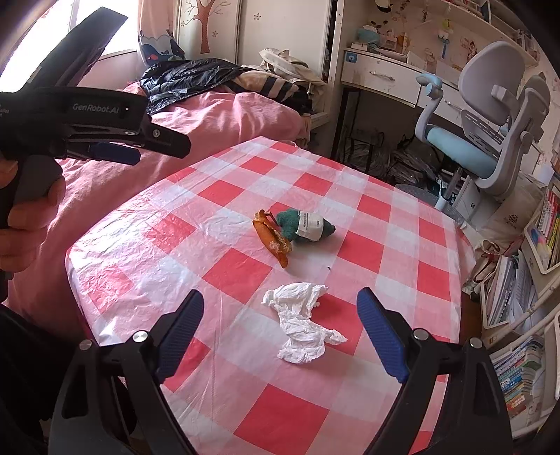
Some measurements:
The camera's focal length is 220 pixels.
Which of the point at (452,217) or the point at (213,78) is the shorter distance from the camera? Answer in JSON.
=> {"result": "point at (213,78)"}
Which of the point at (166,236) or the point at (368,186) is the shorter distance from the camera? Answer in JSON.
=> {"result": "point at (166,236)"}
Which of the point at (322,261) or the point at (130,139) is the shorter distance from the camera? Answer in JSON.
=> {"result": "point at (130,139)"}
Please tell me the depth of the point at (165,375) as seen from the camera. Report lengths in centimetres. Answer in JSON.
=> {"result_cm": 6.1}
